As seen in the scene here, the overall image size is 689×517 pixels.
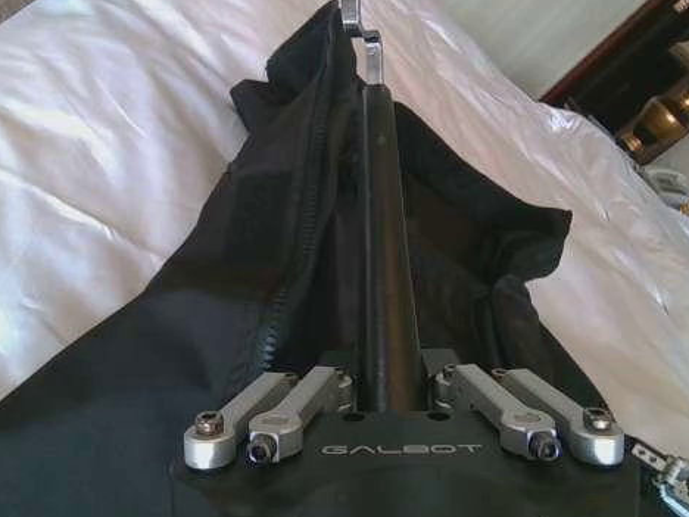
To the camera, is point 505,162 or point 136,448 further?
point 505,162

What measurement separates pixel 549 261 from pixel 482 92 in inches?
28.73

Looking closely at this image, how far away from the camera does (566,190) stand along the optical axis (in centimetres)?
120.2

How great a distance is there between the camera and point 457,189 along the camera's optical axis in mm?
610

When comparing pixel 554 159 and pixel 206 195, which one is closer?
pixel 206 195

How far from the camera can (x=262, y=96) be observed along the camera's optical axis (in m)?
0.479

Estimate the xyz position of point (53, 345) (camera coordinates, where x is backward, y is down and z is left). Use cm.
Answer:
(-26.4, 3.9, 13.1)

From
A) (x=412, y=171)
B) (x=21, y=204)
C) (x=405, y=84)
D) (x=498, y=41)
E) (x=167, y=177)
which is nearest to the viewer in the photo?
(x=21, y=204)

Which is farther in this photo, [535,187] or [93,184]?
[535,187]

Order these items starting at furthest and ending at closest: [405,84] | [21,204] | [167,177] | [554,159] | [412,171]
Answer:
[554,159], [405,84], [412,171], [167,177], [21,204]

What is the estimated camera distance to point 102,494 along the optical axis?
21.5 cm

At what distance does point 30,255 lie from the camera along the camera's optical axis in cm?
28.5

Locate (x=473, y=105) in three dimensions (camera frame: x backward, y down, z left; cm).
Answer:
(-112.4, -30.1, -25.4)

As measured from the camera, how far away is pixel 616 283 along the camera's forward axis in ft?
3.054

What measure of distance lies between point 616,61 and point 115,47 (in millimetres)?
3765

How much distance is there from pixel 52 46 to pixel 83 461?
0.310 m

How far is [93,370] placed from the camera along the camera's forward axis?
9.42 inches

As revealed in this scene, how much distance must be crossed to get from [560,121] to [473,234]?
1362mm

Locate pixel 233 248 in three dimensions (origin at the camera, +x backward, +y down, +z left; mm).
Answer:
(-303, -6, 58)

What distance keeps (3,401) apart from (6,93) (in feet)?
0.692

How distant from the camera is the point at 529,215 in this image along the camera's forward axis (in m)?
0.591

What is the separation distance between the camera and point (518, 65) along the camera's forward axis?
3.689 m

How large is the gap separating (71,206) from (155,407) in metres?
0.141
